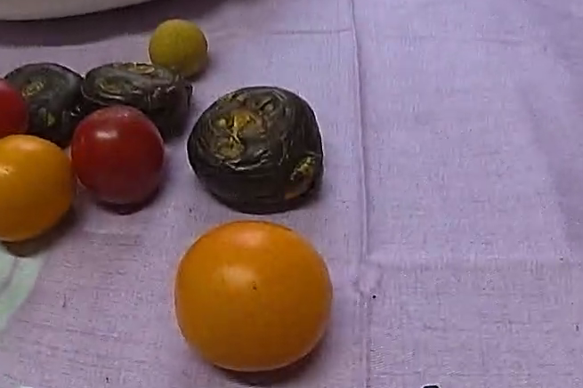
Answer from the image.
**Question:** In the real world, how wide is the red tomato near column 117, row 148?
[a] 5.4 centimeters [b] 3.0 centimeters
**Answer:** [b]

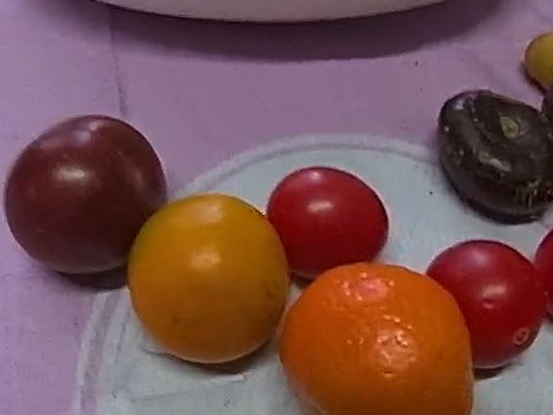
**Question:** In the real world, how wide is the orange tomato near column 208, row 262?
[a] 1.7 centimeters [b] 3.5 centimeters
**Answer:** [b]

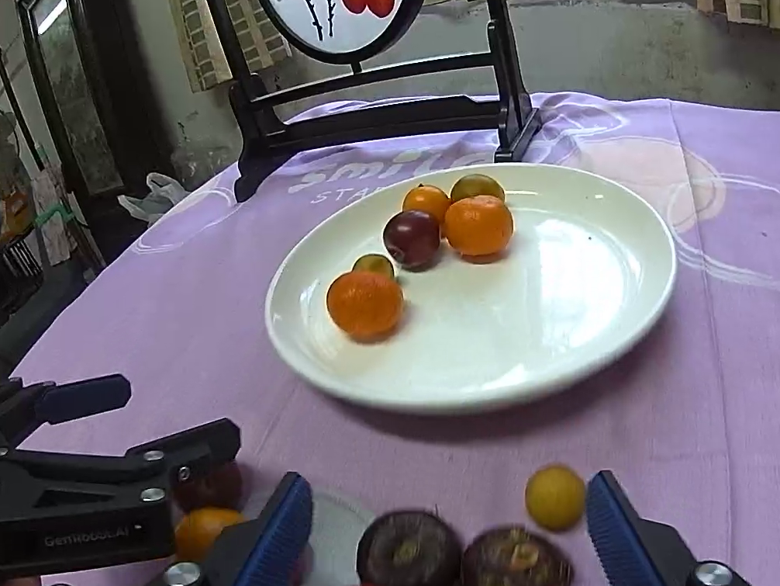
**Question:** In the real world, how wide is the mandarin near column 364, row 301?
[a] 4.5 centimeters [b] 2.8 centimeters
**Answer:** [a]

